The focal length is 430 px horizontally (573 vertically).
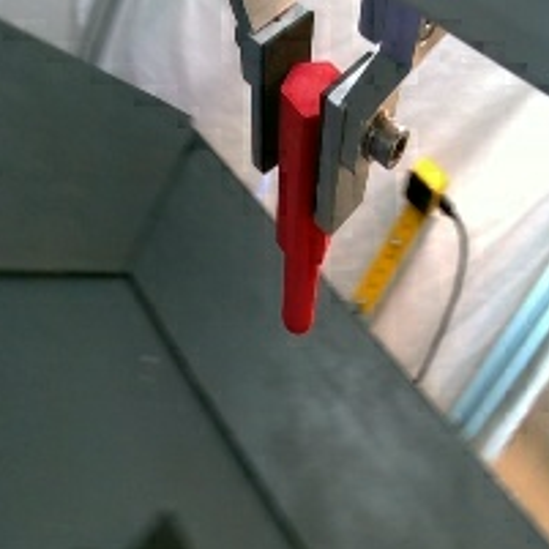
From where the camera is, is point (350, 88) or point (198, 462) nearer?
point (350, 88)

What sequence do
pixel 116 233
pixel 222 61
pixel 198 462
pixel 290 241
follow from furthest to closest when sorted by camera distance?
pixel 222 61, pixel 116 233, pixel 198 462, pixel 290 241

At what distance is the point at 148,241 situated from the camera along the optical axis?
2.021 ft

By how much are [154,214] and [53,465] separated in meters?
0.337

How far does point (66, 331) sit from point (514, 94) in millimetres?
595

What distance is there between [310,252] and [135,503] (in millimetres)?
298

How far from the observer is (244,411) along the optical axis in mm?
509

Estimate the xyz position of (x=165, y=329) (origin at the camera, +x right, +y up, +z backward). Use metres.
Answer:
(-0.142, -0.053, -0.559)

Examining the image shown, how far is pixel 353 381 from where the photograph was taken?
52.1 centimetres

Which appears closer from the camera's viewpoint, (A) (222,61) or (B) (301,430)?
(B) (301,430)

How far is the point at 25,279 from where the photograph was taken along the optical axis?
472mm

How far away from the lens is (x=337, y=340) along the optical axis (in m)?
0.544

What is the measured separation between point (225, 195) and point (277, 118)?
0.518 m

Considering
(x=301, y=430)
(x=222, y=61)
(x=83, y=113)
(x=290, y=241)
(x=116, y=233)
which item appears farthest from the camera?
(x=222, y=61)

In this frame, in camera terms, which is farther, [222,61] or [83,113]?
[222,61]

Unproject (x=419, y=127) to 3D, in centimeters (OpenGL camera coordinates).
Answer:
(21.0, 16.1, -61.5)

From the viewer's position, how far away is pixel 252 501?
18.10 inches

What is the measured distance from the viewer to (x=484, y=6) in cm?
6.1

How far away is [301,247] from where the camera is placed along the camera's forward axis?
15.5 cm

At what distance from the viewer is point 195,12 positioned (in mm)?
818

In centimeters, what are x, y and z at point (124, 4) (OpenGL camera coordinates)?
(-32.4, 43.8, -91.1)

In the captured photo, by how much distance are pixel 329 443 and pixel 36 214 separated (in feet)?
1.260
